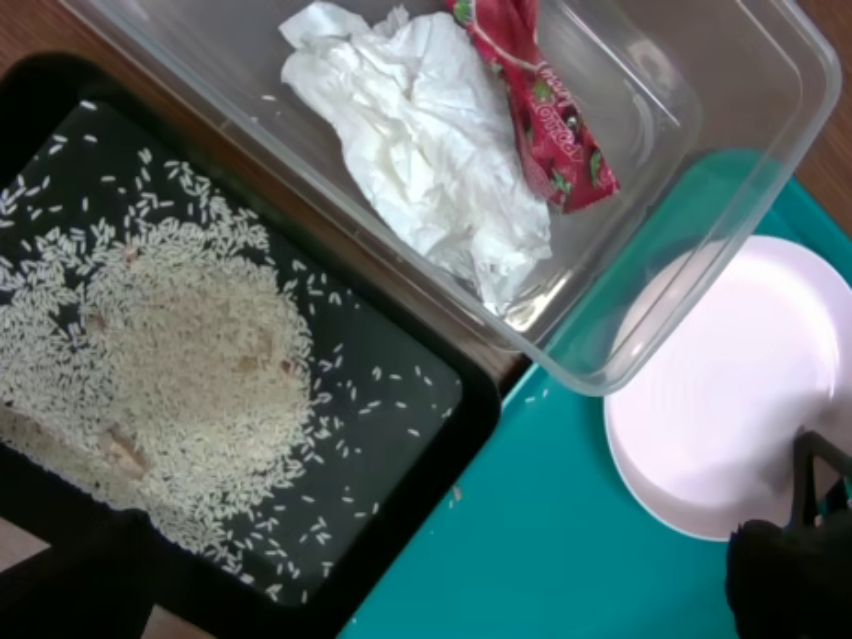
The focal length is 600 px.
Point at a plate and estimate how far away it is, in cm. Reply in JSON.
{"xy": [761, 373], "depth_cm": 37.8}
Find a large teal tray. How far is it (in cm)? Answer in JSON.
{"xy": [540, 575], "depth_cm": 36.7}
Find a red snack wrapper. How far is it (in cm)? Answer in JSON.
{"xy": [564, 166], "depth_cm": 28.8}
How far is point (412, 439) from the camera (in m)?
0.341
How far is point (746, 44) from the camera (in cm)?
26.7
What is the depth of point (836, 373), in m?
0.386
